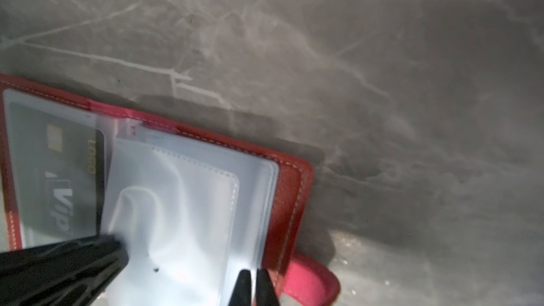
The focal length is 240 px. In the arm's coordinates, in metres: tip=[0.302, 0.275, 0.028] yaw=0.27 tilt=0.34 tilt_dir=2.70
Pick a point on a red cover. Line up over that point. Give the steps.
Red cover: at (294, 204)
Going straight down, the gripper lands at: (257, 253)
Error right in the picture ≈ 0.016 m
Error up in the picture ≈ 0.029 m
Picture right, in the arm's axes = (cos(yaw), sin(yaw)) = (cos(0.27), sin(0.27)) = (0.964, 0.267)
Picture up, in the arm's axes = (-sin(yaw), cos(yaw)) = (-0.267, 0.964)
Move = error right · picture right + error up · picture up = 0.016 · (0.964, 0.267) + 0.029 · (-0.267, 0.964) = (0.008, 0.032) m
New position = tip + move = (0.302, 0.275) + (0.008, 0.032) = (0.310, 0.307) m
Length of the move = √(0.008² + 0.032²) = 0.033 m
Lined up before the move (within 0.02 m)? 0.033 ≥ 0.02, so no
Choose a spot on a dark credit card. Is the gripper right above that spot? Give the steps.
Dark credit card: at (60, 167)
Going straight down, the gripper lands at: (257, 253)
Error right in the picture ≈ -0.094 m
Error up in the picture ≈ 0.035 m
Picture right, in the arm's axes = (cos(yaw), sin(yaw)) = (cos(0.27), sin(0.27)) = (0.964, 0.267)
Picture up, in the arm's axes = (-sin(yaw), cos(yaw)) = (-0.267, 0.964)
Move = error right · picture right + error up · picture up = -0.094 · (0.964, 0.267) + 0.035 · (-0.267, 0.964) = (-0.100, 0.009) m
New position = tip + move = (0.302, 0.275) + (-0.100, 0.009) = (0.202, 0.284) m
Length of the move = √((-0.100)² + 0.009²) = 0.100 m
Lined up (within 0.02 m)? 0.100 ≥ 0.02, so no
